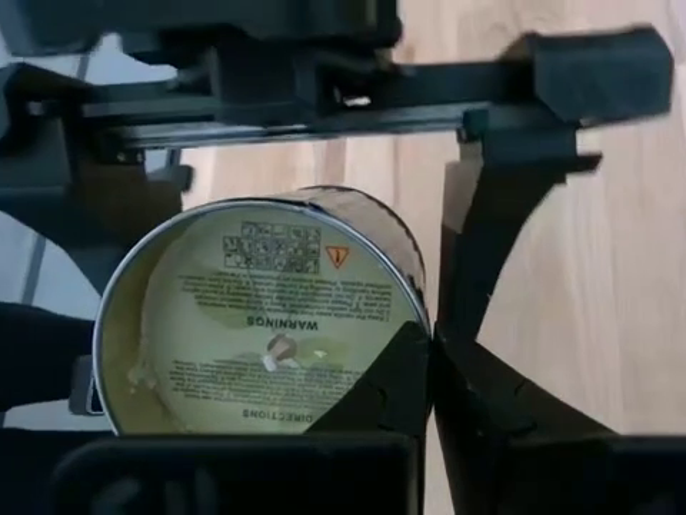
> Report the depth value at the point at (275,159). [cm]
Roughly 41.7 cm.
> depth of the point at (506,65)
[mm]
Approximately 110 mm.
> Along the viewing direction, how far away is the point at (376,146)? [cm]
Roughly 37.2 cm from the viewpoint.
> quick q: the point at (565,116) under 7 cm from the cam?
No
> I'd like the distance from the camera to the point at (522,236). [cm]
The point at (522,236) sits about 29.9 cm away.
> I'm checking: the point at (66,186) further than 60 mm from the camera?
Yes
